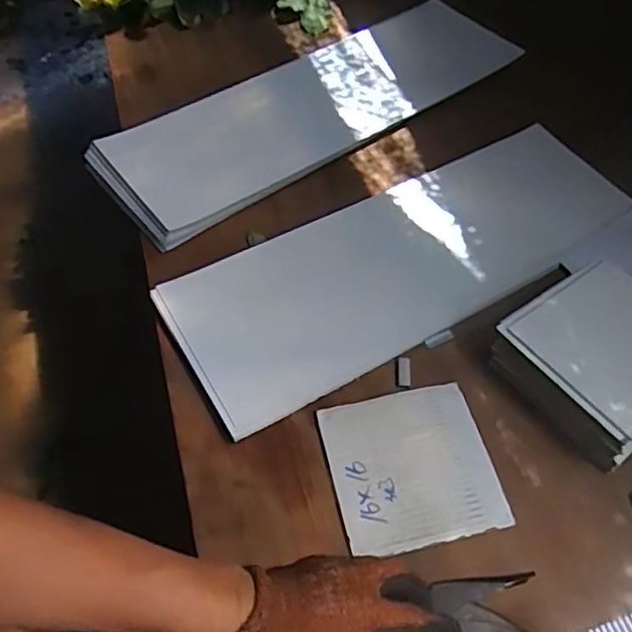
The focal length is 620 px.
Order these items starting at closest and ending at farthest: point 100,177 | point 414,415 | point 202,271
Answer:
1. point 414,415
2. point 202,271
3. point 100,177

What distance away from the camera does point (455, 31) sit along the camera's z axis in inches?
40.98

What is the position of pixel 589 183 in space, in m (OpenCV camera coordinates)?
(0.363, -0.175, 0.825)

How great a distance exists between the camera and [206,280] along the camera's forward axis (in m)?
0.738

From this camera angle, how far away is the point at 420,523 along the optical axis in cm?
58.3

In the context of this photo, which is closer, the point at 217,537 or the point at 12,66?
the point at 217,537

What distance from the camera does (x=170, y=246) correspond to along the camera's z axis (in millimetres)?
786

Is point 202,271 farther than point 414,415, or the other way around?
point 202,271

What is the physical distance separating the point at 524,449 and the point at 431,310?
187mm

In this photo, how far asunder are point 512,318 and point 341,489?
0.813ft

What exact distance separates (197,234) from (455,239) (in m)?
0.329

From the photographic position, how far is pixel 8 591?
1.190ft

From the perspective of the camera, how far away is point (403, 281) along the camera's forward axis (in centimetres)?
74.3

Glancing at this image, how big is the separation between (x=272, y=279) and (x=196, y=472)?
0.795ft

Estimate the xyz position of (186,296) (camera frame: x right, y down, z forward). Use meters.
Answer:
(-0.151, -0.022, 0.727)

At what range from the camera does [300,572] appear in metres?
0.446

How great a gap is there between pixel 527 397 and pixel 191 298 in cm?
38.6

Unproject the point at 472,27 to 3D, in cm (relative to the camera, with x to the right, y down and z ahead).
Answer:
(26.3, -48.3, 104.5)

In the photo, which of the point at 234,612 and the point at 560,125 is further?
the point at 560,125

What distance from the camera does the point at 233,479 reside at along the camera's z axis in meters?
0.607

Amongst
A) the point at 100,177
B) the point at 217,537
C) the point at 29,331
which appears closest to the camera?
the point at 217,537

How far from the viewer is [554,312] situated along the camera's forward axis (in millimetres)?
649

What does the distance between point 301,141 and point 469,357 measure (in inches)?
15.98
